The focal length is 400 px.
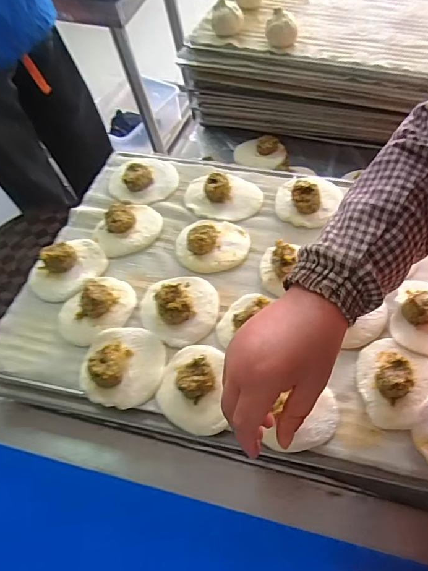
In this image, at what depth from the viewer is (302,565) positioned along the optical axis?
14.03 inches

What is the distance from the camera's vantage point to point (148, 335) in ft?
1.607

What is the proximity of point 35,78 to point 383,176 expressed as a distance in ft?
3.401

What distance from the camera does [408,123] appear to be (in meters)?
0.339

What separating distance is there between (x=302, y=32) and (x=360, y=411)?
0.687 metres

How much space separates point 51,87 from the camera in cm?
114.9

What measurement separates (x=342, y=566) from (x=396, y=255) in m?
0.309

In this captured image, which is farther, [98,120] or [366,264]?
[98,120]

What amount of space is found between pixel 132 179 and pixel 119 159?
0.088 metres

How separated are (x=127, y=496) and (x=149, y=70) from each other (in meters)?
1.734

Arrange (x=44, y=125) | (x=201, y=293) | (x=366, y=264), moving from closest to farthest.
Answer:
(x=366, y=264)
(x=201, y=293)
(x=44, y=125)

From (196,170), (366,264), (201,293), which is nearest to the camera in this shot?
(366,264)

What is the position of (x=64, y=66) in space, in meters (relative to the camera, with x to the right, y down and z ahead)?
(-0.358, -0.544, 1.199)

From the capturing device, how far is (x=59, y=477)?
1.502ft

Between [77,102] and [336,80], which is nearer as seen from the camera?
[336,80]

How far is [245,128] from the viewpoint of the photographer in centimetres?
83.0

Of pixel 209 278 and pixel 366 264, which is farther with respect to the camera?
pixel 209 278

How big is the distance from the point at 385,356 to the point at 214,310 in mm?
210

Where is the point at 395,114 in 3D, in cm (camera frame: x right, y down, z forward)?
(32.8, -29.4, 69.8)

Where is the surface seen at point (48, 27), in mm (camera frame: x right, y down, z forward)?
(-345, -558, 1059)

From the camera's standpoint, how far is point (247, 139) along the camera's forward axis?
0.839 m

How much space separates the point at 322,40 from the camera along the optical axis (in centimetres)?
74.1

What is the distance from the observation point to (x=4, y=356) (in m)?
0.519
